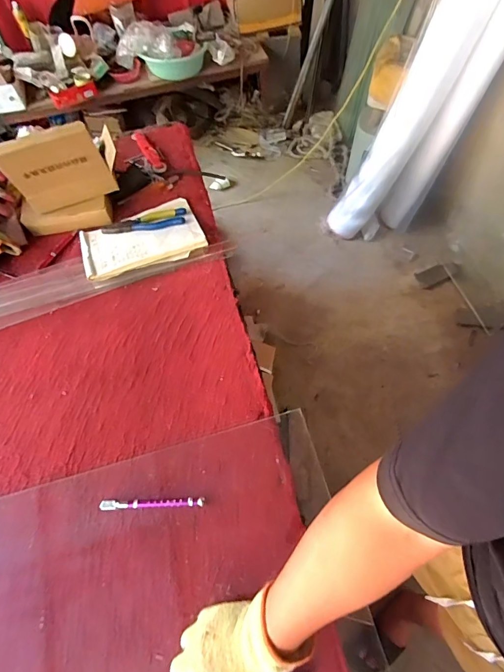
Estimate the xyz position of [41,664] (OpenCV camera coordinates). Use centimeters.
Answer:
(-30.0, 47.2, 50.4)

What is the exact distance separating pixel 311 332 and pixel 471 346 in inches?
28.98

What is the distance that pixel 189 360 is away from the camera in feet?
2.344

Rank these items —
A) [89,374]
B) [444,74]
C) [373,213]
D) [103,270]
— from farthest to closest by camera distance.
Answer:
[373,213] > [444,74] > [103,270] > [89,374]

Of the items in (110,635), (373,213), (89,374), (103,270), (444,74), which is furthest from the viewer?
(373,213)

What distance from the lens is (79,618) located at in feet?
1.748

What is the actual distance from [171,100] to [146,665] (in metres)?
2.772

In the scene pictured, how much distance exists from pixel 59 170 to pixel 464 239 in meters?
1.936

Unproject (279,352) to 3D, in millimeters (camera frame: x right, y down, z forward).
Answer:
(132, 84, 1669)

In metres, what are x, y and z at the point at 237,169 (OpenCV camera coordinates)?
(-0.073, -0.990, 2.339)

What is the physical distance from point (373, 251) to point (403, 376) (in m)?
0.728

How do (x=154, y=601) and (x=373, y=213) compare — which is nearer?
(x=154, y=601)

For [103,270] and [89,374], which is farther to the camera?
[103,270]

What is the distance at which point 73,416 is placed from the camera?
69.1 cm

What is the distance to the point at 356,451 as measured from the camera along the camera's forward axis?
1.480 metres

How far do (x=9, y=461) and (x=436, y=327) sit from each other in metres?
1.681

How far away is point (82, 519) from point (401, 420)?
1.279m

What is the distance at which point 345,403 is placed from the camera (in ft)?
5.030

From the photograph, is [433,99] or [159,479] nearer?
[159,479]

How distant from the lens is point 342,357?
5.419 ft

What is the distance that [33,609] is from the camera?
0.545 m

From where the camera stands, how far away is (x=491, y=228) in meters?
1.990

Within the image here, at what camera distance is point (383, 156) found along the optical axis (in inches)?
67.30
